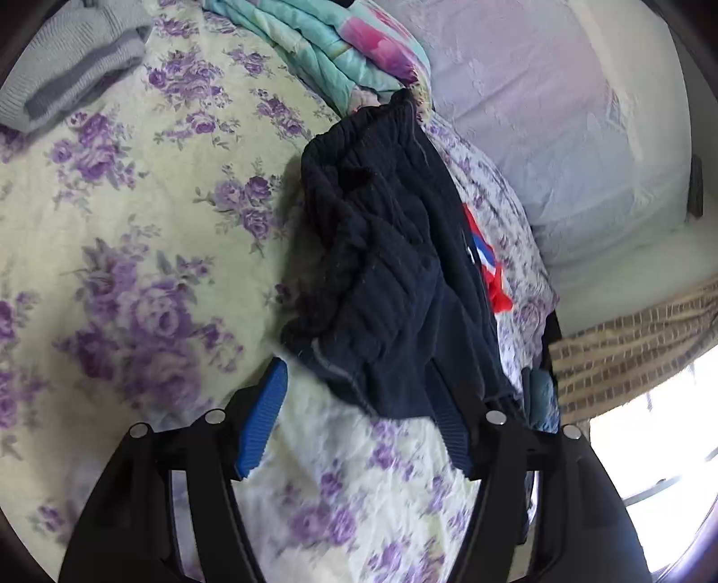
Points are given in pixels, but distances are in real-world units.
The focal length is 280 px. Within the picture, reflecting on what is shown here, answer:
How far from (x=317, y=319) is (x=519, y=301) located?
89.4 cm

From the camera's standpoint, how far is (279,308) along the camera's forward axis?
141 millimetres

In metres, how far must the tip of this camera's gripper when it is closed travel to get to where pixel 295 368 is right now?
0.032

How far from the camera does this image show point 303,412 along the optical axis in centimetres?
13.0

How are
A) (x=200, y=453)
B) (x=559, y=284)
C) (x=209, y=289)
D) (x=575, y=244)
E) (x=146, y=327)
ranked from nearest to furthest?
1. (x=200, y=453)
2. (x=146, y=327)
3. (x=209, y=289)
4. (x=575, y=244)
5. (x=559, y=284)

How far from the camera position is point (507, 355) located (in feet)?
1.990

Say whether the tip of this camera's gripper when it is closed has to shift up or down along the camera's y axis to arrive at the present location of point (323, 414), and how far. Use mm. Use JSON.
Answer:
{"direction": "down", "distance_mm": 29}

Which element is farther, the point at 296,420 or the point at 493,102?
the point at 493,102

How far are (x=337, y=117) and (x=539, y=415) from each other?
0.827 meters

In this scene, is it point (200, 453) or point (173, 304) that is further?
point (173, 304)

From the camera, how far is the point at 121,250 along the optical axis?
0.084 metres

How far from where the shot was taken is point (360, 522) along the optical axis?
124 millimetres

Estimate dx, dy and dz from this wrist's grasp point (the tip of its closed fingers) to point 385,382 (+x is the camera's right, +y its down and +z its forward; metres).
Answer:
(0.016, 0.011, 0.012)

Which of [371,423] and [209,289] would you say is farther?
[371,423]

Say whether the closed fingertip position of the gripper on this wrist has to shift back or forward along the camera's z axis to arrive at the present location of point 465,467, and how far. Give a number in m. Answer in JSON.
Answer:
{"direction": "back", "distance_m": 0.062}

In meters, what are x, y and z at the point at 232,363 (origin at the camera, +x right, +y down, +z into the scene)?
(-0.055, 0.030, 0.112)

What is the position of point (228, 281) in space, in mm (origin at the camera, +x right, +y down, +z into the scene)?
(-61, -7, 122)

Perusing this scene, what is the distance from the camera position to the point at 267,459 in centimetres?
10.6

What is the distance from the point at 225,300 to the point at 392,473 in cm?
15.3

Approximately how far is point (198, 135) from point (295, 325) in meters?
0.125

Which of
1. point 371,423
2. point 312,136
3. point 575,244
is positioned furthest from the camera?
point 575,244

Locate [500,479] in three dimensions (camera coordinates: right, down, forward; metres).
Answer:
(0.035, 0.045, 0.050)

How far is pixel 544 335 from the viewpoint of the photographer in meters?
0.903

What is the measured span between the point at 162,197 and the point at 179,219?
0.015m

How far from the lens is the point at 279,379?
0.107 m

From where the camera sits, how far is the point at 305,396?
0.135 metres
